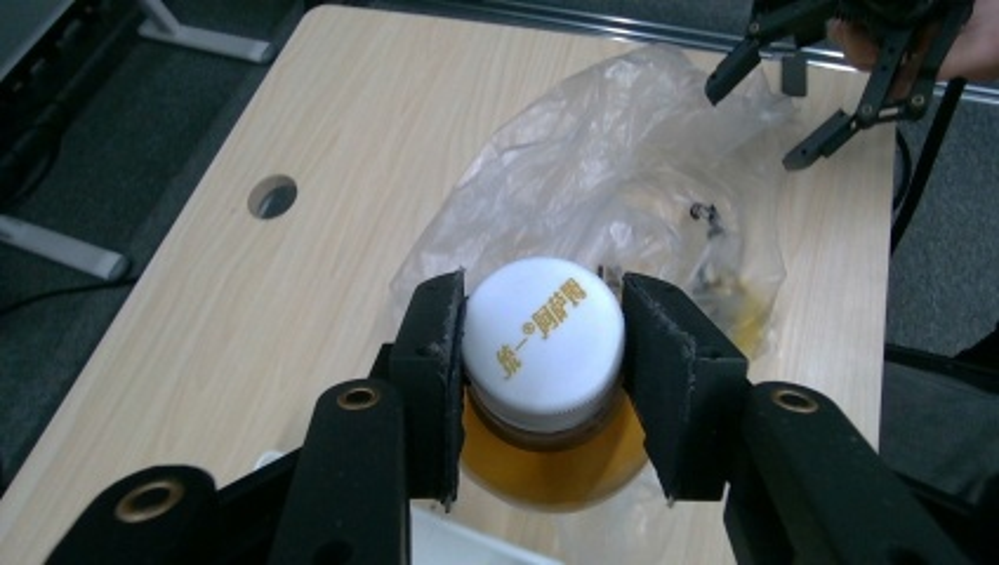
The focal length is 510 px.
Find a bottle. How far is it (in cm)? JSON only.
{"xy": [552, 453], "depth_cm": 9.7}
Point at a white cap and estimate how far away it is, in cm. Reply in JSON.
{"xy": [543, 342], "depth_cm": 8.9}
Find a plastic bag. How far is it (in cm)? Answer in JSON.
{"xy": [623, 182], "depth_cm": 38.1}
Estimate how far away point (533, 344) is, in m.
0.089
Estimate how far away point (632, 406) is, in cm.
9.5
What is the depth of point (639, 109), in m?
0.360
